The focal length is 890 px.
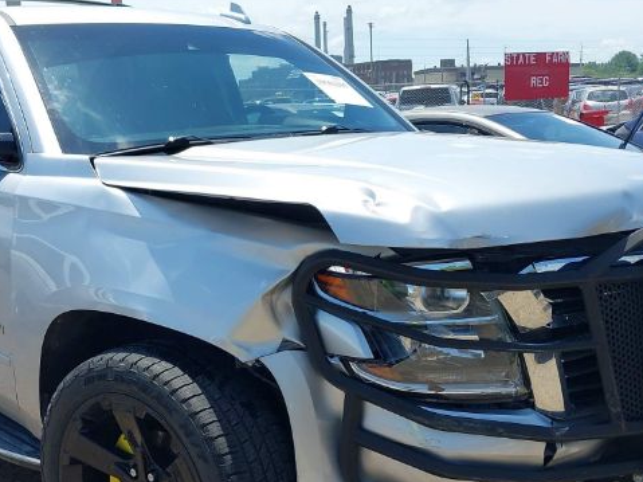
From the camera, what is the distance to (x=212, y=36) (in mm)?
3751

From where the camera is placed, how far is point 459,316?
7.02ft

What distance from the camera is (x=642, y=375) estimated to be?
86.3 inches

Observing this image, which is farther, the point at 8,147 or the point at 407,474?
the point at 8,147

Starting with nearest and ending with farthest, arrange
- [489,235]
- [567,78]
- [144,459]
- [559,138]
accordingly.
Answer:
[489,235] < [144,459] < [559,138] < [567,78]

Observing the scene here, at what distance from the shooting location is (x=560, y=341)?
2109mm

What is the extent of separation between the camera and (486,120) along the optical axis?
7.95 metres

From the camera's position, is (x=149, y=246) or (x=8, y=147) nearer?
(x=149, y=246)

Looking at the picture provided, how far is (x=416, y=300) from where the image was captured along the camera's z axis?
214cm

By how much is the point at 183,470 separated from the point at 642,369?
1197mm

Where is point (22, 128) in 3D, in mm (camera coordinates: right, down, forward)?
(-999, -378, 2940)

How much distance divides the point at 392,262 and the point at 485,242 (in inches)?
8.4

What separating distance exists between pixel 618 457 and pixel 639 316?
351 mm

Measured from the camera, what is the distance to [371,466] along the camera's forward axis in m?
2.19

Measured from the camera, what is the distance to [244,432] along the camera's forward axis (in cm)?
226

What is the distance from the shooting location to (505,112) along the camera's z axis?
27.4 feet

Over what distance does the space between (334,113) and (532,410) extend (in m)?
1.84

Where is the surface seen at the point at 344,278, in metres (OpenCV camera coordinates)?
(0.05, 0.09, 2.15)

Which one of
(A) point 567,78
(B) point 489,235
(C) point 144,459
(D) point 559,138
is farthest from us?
(A) point 567,78

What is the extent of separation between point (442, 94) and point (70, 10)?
1928cm

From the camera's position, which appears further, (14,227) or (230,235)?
(14,227)

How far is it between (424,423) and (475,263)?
40cm

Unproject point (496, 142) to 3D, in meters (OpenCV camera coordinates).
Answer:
(0.56, -0.31, 3.00)
